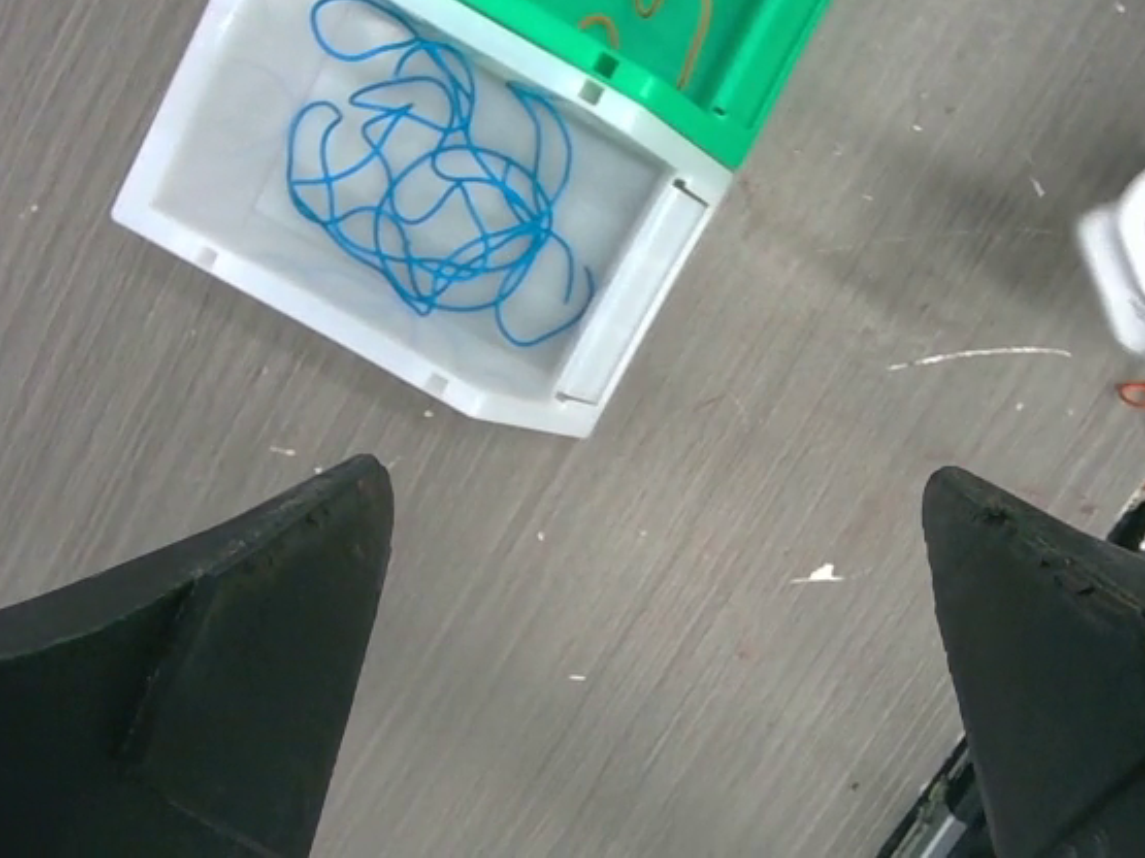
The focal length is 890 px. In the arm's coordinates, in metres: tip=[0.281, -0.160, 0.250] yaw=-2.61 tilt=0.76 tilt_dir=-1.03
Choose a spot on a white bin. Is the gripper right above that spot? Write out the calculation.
White bin: at (203, 199)
Where the gripper would land: (669, 346)
Error right in the image: about -0.170 m
Error up in the image: about 0.060 m
Image right, in the arm's axes = (cos(yaw), sin(yaw)) = (cos(-2.61), sin(-2.61)) = (-0.862, -0.507)
Image up, in the arm's axes = (-sin(yaw), cos(yaw)) = (0.507, -0.862)
Move = error right * image right + error up * image up = -0.170 * (-0.862, -0.507) + 0.060 * (0.507, -0.862) = (0.177, 0.034) m
New position = tip + move = (0.281, -0.160) + (0.177, 0.034) = (0.458, -0.126) m
Distance to move = sqrt(0.177^2 + 0.034^2) = 0.180 m
Lined up (within 0.02 m)? 0.180 >= 0.02, so no
